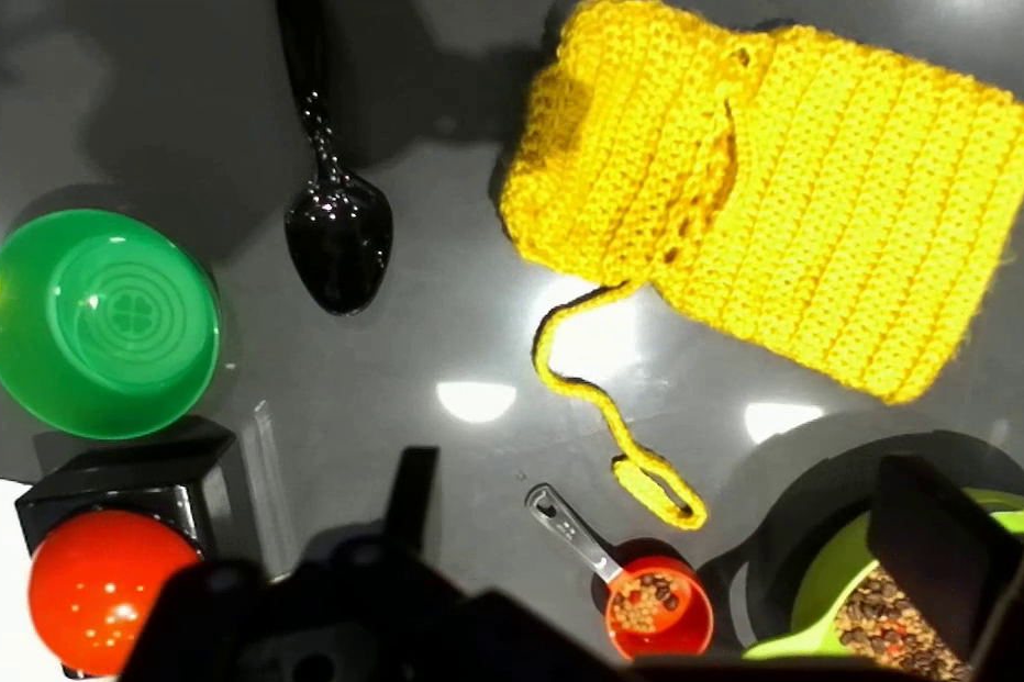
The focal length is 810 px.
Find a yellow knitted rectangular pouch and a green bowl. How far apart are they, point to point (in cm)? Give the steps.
Yellow knitted rectangular pouch: pixel (778, 171), depth ≈ 42.7 cm
Green bowl: pixel (99, 314), depth ≈ 45.1 cm
Difference in the image plane ≈ 37.9 cm
Depth difference = 45.1 − 42.7 = 2.4 cm
Total distance = √(difference in the image plane² + depth difference²) = √(37.9² + 2.4²) = 38.0 cm
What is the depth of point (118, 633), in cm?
38.5
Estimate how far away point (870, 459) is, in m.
0.493
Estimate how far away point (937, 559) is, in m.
0.137
